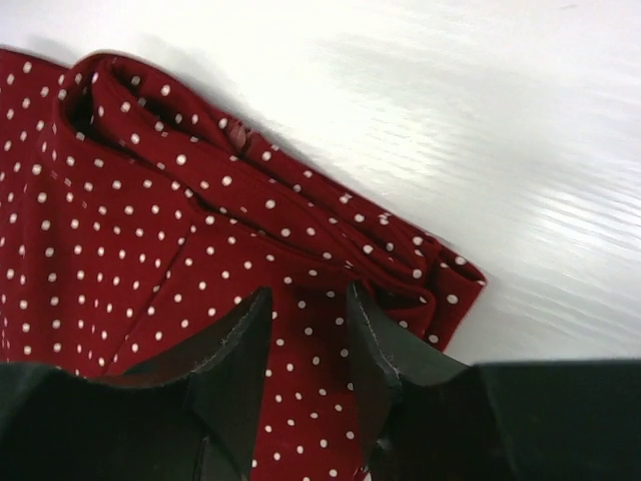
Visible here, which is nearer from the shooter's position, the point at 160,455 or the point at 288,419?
the point at 160,455

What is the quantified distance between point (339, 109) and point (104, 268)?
4.98 inches

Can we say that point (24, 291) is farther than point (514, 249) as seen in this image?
Yes

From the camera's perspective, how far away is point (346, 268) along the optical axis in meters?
0.148

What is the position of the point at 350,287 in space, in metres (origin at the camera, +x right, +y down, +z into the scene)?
(0.010, 0.015, 0.139)

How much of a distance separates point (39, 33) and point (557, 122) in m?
0.259

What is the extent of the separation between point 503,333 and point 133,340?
6.01 inches

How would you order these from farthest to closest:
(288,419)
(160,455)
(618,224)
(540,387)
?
(288,419)
(618,224)
(160,455)
(540,387)

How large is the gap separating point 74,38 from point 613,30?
9.32 inches

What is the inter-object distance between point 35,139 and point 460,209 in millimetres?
192

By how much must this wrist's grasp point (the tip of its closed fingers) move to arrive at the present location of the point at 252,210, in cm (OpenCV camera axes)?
(-2.2, -3.2, 0.5)

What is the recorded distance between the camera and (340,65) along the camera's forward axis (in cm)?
14.9

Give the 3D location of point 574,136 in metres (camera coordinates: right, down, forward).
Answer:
(0.078, -0.033, 0.122)

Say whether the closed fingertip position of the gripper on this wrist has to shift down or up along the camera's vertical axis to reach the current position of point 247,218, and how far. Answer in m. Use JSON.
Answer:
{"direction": "up", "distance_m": 0.029}

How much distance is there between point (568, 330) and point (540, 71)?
8.4cm

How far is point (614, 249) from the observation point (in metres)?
0.122

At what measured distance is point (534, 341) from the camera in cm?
13.6

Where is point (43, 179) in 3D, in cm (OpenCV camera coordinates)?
(-12.7, -2.9, 17.8)

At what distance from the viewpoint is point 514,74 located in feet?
0.413

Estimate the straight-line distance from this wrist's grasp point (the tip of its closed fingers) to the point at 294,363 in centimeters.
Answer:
3.0

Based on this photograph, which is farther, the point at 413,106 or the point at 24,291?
the point at 24,291

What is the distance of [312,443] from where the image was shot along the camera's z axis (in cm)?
16.0

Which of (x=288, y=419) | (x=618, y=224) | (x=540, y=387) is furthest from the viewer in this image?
(x=288, y=419)

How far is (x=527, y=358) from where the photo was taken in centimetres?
13.8

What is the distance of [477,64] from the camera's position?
13.0cm

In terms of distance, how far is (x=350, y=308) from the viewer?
12.9cm

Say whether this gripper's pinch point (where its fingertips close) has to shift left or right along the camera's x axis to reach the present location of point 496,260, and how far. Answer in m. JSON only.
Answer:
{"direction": "right", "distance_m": 0.066}
